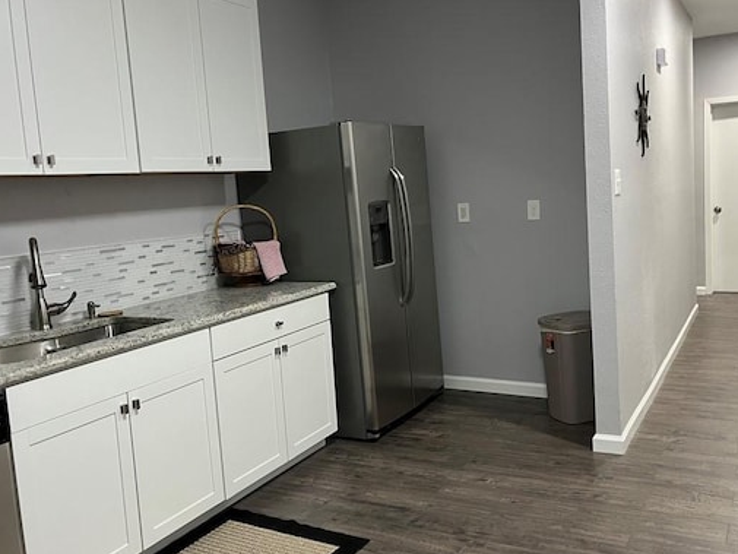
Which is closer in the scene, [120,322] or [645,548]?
[645,548]

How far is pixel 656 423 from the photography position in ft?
12.3

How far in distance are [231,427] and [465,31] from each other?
2.72 m

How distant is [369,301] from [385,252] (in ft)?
1.14

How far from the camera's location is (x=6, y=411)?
215 centimetres

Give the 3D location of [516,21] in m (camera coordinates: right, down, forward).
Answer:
(0.87, -1.51, 4.11)

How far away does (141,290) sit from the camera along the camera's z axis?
339 centimetres

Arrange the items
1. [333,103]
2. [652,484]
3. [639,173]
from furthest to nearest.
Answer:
1. [333,103]
2. [639,173]
3. [652,484]

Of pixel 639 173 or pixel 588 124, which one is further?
pixel 639 173

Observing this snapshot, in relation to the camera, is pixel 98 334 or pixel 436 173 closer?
pixel 98 334

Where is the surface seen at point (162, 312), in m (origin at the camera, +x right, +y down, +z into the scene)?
(-0.88, 0.15, 3.13)

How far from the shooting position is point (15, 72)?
250 centimetres

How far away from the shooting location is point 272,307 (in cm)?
328

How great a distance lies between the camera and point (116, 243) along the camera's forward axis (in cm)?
327

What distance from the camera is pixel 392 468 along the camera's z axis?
342 cm

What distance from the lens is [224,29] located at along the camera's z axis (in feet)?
11.2

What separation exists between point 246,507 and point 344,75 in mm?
2851

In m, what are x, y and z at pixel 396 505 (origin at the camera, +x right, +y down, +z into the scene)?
(0.12, 0.96, 3.03)

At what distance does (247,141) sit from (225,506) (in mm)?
1732

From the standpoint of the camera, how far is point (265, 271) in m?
3.68

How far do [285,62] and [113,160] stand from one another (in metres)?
1.77

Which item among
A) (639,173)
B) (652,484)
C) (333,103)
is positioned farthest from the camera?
(333,103)

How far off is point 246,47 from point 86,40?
0.98m
